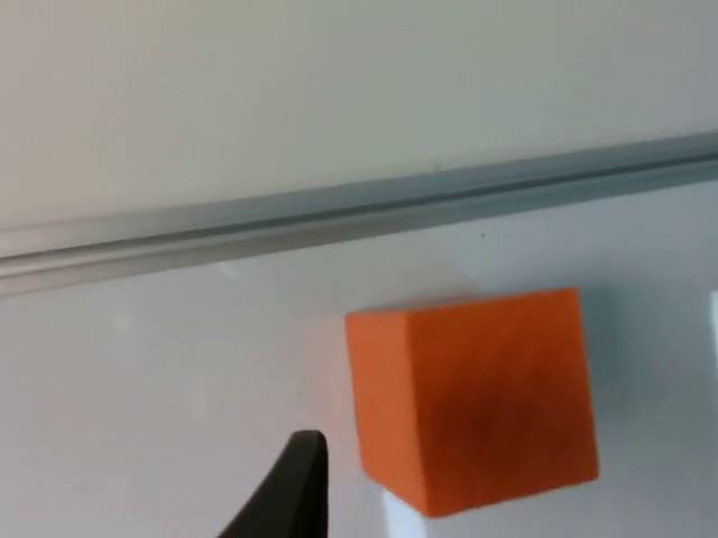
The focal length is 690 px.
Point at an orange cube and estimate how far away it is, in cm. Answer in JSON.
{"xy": [472, 397], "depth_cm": 17.1}
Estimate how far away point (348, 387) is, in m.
0.219
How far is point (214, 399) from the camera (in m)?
0.206
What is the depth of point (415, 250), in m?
0.227
